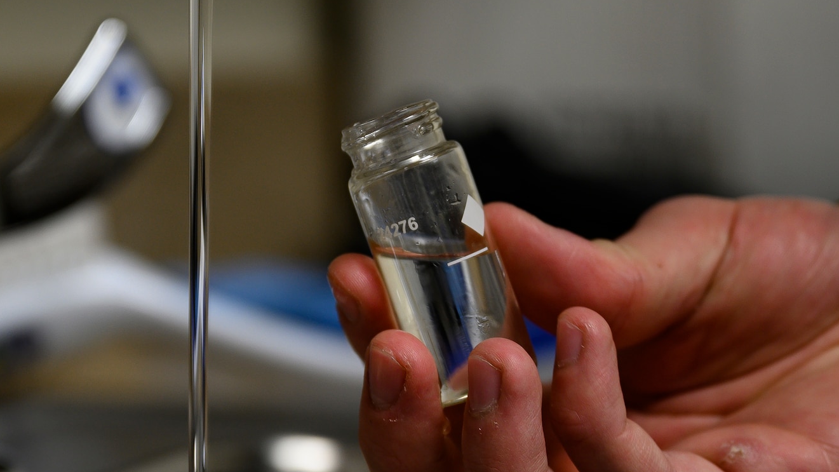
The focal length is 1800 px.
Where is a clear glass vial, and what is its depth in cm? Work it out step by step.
Location: (431, 238)
Edge pixels: (385, 114), (467, 396)
Size in pixels = √((467 - 385)² + (396 - 114)²) = 294 px
Actual size ≈ 5.9 cm
Depth = focal length · actual size / size in pixels = 1800 · 5.9 / 294 = 36.1 cm
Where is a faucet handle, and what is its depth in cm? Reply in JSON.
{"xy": [58, 148], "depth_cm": 45.5}
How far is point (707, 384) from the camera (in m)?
0.46
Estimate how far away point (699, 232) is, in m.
0.43
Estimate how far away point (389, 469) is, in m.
0.38
